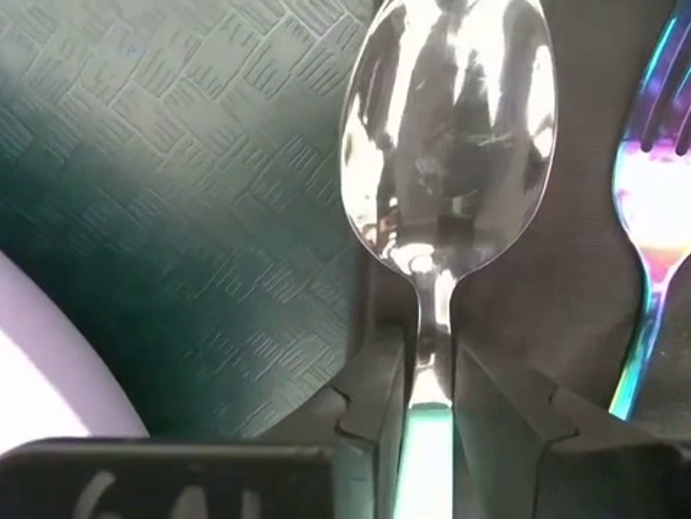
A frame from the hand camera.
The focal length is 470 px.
Comparing the surface at (670, 424) with the teal-handled spoon near (451, 137), the object at greater depth is the surface at (670, 424).
Between the surface at (209, 271) and the rainbow-tinted fork near (668, 189), the distance is 3.9 in.
The surface at (680, 417) is at a depth of 4.1 in.
